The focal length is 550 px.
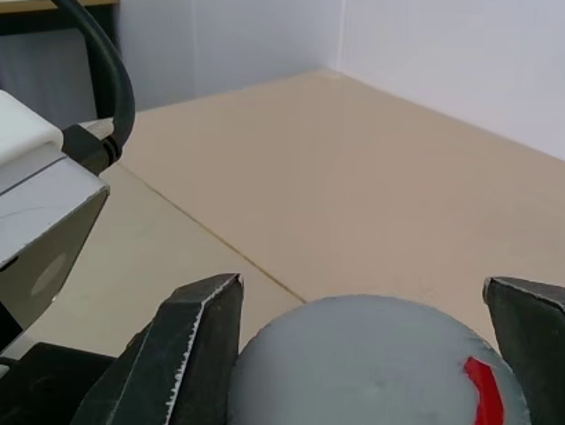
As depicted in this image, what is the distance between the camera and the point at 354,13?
0.746 meters

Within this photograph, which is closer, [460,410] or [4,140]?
[460,410]

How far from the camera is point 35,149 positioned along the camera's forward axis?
10.6cm

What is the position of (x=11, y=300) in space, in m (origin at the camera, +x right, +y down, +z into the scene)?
(-0.050, 0.016, 0.104)

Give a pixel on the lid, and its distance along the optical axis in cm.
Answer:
(379, 421), 7.1 cm

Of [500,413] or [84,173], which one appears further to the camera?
[84,173]

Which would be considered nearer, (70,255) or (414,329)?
(414,329)

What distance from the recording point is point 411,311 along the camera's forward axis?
0.088 meters

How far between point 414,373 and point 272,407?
0.83 inches

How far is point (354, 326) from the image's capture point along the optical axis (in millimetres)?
86

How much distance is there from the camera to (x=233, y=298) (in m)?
0.092

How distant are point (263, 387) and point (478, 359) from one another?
3.2 centimetres

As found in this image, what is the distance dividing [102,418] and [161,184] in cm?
44.3

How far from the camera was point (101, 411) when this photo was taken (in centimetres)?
6.1

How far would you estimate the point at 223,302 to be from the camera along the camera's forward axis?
8.5 cm

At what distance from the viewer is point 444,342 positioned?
0.268 ft

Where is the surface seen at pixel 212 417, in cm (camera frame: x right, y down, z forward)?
(-0.9, 2.7, 7.2)
